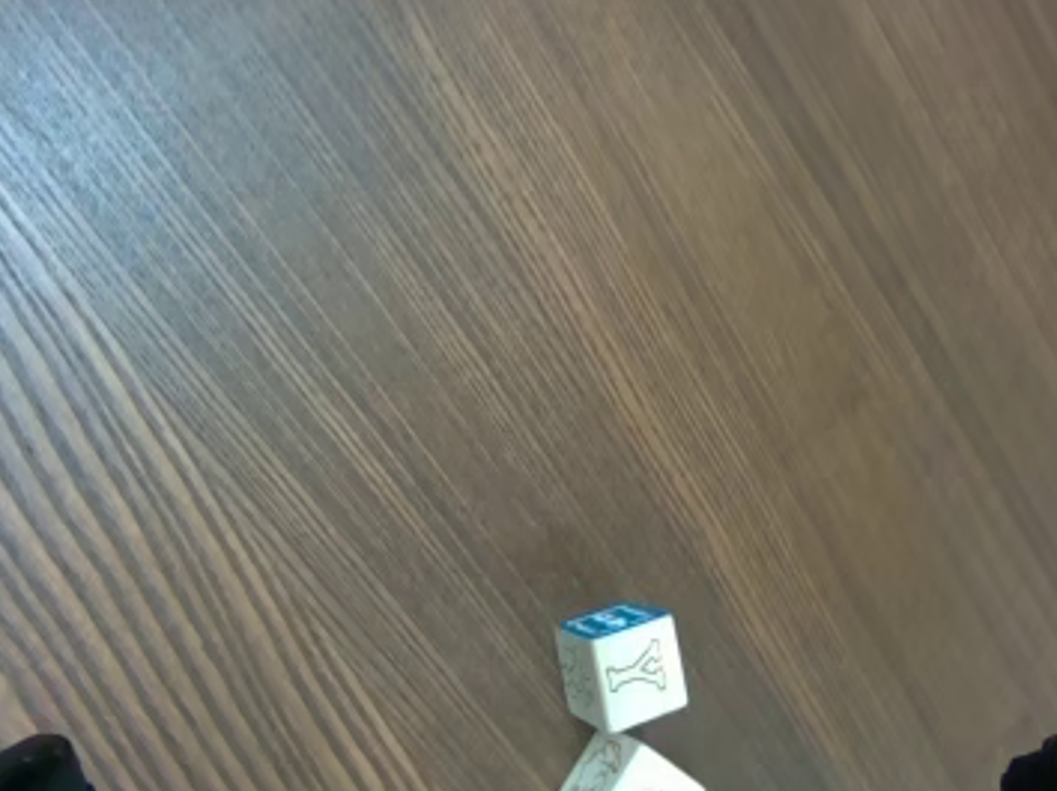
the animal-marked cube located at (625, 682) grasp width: 3.7 cm
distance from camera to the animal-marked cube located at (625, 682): 29.8 cm
